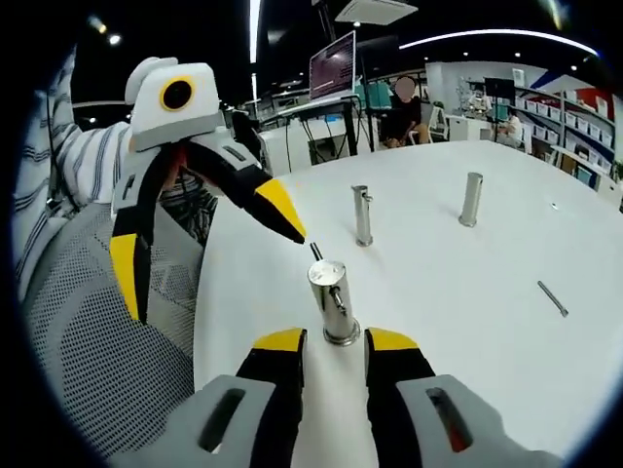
Q1. how far away is the spot at pixel (272, 196) from the spot at pixel (302, 143)
Use cm. Return JSON.
A1. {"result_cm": 186}

Q2. Can you tell how far the spot at pixel (302, 143) is from the camera in cm? Return JSON.
A2. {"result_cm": 178}

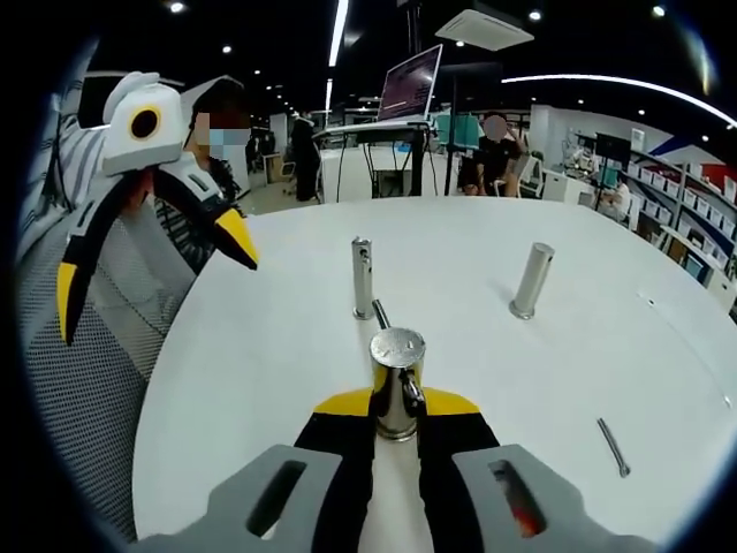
Q3. how far away is the spot at pixel (458, 139) from the spot at pixel (457, 123)
Use cm. Return JSON.
A3. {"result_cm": 13}

Q4. Can you tell how far the spot at pixel (258, 287) is from the camera in cm? Return JSON.
A4. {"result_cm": 23}

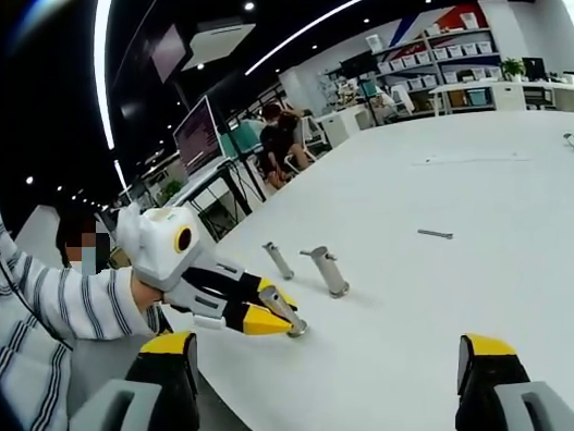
Q5. how far away is the spot at pixel (172, 155) from the spot at pixel (194, 378)
Use cm. Return JSON.
A5. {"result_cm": 589}

Q6. Can you tell how far the spot at pixel (388, 325) is from the camera in cm? Return JSON.
A6. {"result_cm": 19}

